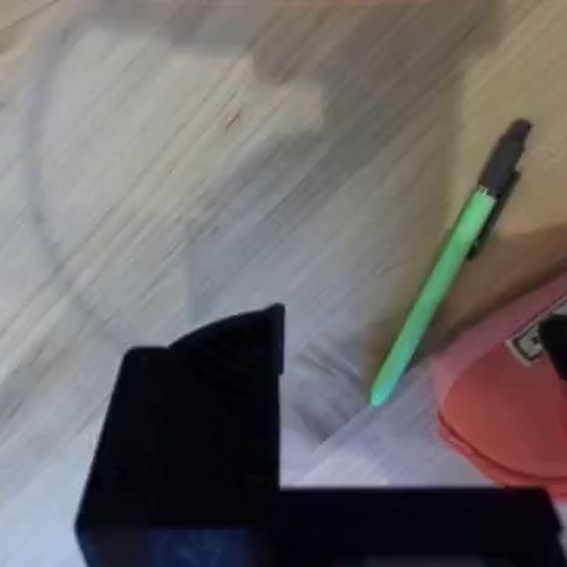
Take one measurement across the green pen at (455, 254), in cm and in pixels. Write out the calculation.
Actual size ≈ 14.7 cm
Edge pixels: (374, 405), (527, 122)
Size in pixels = √((527 - 374)² + (405 - 122)²) = 322 px
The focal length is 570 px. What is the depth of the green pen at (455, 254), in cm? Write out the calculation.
Depth = focal length × actual size / size in pixels = 570 × 14.7 / 322 = 26.0 cm
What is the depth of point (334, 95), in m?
0.249
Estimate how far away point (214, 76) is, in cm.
24.8
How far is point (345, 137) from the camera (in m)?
0.254
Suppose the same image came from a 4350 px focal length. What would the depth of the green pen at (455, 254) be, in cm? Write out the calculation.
Depth = focal length × actual size / size in pixels = 4350 × 14.7 / 322 = 198.6 cm
